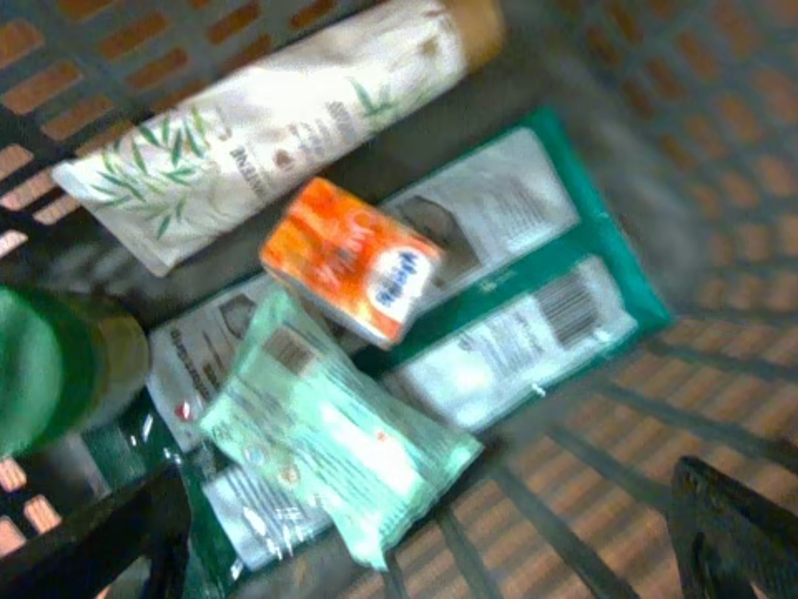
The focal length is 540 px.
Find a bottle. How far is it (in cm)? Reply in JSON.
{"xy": [22, 358], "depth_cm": 18.6}
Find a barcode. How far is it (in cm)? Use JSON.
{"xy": [566, 298], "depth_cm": 29.3}
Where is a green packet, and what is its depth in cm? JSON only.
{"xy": [303, 418], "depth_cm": 24.3}
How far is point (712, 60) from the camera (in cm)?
24.0
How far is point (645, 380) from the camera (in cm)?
26.9
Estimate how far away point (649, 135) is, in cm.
29.7
